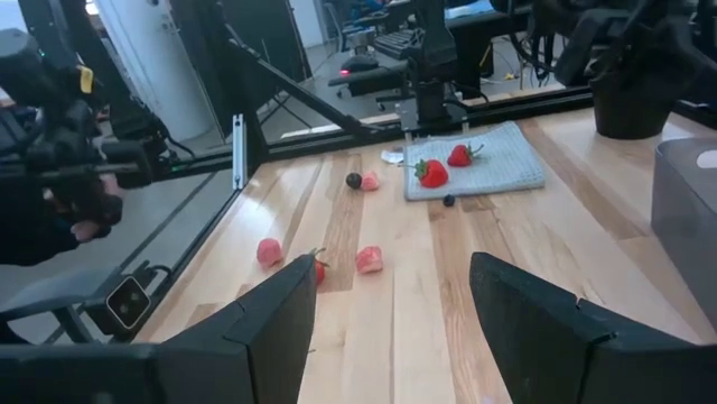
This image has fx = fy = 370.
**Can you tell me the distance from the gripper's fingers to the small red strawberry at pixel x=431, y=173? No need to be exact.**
40 cm

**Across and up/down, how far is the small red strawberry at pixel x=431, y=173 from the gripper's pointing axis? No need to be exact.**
right: 9 cm / down: 8 cm

